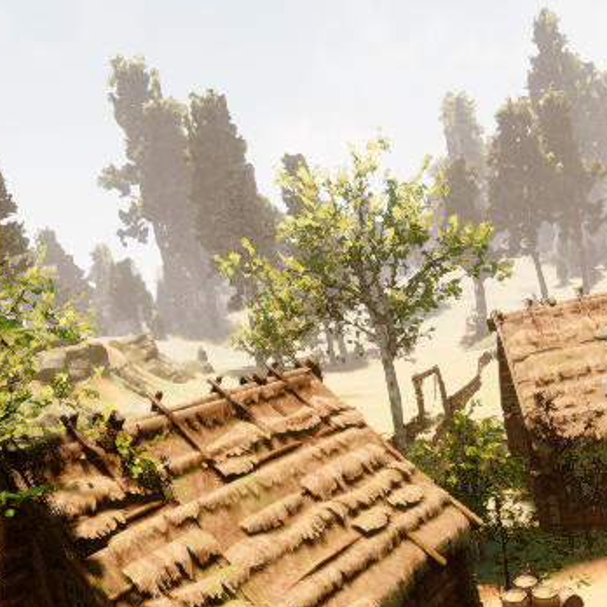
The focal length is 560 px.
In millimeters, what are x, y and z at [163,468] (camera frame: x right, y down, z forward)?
(-2805, 3380, 10976)

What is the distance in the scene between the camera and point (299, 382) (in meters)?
15.2

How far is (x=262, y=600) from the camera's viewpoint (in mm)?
9226

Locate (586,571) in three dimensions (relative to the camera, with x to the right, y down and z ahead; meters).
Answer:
(8.60, 8.12, 15.19)

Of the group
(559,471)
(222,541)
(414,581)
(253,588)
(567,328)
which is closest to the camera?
(253,588)

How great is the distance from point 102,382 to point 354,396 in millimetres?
25152

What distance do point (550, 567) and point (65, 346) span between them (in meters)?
45.3

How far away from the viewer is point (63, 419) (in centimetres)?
1106

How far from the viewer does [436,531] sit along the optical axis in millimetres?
12174

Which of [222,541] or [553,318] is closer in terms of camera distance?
[222,541]

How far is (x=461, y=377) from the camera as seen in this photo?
180 feet

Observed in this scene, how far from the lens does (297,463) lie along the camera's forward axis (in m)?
12.4

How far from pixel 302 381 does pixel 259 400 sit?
169 centimetres

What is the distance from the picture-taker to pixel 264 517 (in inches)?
421

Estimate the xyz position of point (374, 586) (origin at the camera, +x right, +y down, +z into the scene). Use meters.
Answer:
(1.40, 5.67, 10.21)

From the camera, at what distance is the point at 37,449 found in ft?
34.1

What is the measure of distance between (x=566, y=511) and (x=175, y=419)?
517 inches

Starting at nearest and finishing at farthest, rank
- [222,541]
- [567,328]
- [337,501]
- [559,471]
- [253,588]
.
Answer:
[253,588]
[222,541]
[337,501]
[559,471]
[567,328]

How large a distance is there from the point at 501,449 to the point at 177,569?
934 inches

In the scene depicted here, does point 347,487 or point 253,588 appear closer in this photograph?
point 253,588

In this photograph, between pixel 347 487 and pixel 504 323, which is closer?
pixel 347 487

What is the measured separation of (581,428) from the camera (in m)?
18.1

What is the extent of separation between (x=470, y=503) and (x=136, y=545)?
1214 cm
